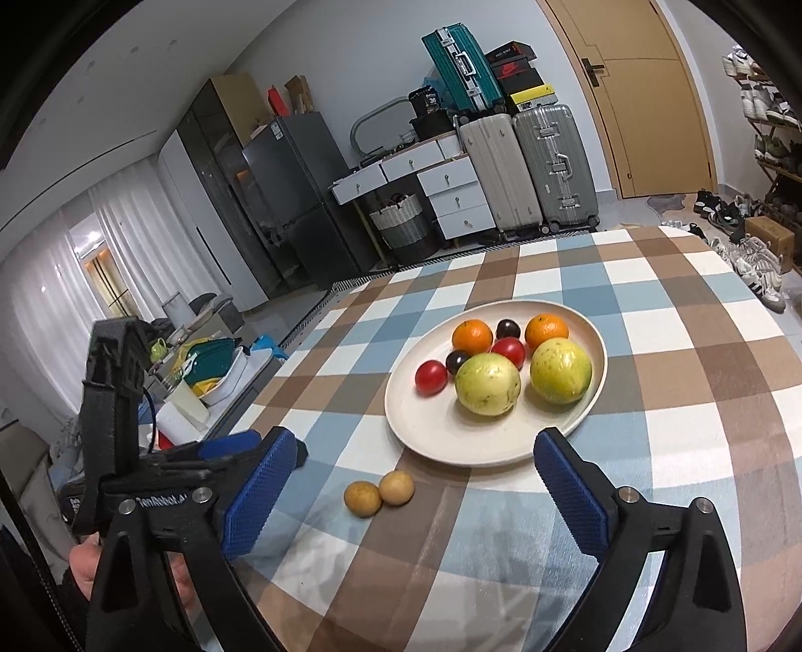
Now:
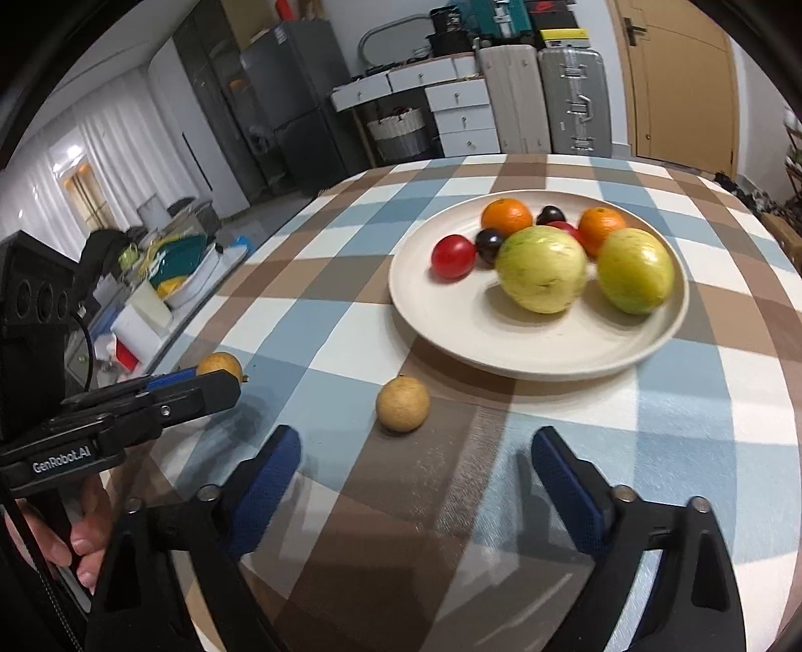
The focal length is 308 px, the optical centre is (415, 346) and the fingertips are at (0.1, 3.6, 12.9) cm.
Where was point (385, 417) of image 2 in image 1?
[384, 496]
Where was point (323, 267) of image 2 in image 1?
[340, 384]
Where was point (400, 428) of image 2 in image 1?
[394, 502]
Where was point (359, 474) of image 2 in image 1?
[369, 532]
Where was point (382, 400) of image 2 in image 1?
[381, 486]
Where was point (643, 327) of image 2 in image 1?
[571, 413]
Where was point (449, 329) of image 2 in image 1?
[426, 436]
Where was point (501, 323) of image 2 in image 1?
[464, 426]
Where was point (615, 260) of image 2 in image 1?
[537, 371]
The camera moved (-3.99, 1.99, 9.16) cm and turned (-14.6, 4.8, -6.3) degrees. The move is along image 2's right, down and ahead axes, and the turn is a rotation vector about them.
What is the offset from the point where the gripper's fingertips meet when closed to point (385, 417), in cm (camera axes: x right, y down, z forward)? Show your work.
Same point in image 1: (384, 496)
Lens distortion: too large to triangulate
Estimated depth ≈ 15.8 cm
Right of the camera = (x - centre x) · depth / focal length = (385 - 415) · 15.8 / 308 = -1.5 cm
Down from the camera = (y - centre y) · depth / focal length = (417 - 346) · 15.8 / 308 = 3.6 cm
Offset = (right, down, depth) - fingertips = (-1.5, 3.6, 15.8) - (0.1, 3.6, 12.9) = (-1.6, 0.0, 2.9) cm
Between the fingers? no
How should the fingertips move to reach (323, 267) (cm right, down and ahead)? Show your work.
Same point in image 1: (340, 384)
Lens distortion: too large to triangulate
Estimated depth ≈ 32.8 cm
Right of the camera ≈ -10.3 cm
Down from the camera ≈ -8.9 cm
Offset = (right, down, depth) - fingertips = (-10.3, -8.9, 32.8) - (0.1, 3.6, 12.9) = (-10.4, -12.5, 19.9) cm
Between the fingers? no
